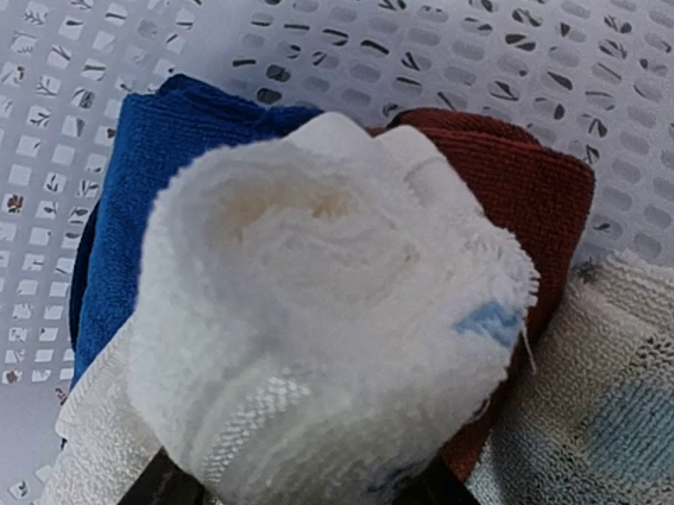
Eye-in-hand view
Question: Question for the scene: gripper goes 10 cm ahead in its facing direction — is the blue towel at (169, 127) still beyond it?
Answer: nope

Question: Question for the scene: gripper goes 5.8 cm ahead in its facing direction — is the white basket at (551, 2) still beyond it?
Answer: yep

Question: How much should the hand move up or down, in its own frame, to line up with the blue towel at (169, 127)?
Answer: up by 5 cm

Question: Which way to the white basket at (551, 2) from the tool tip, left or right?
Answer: right

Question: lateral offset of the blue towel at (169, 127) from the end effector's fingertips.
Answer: left by 3 cm

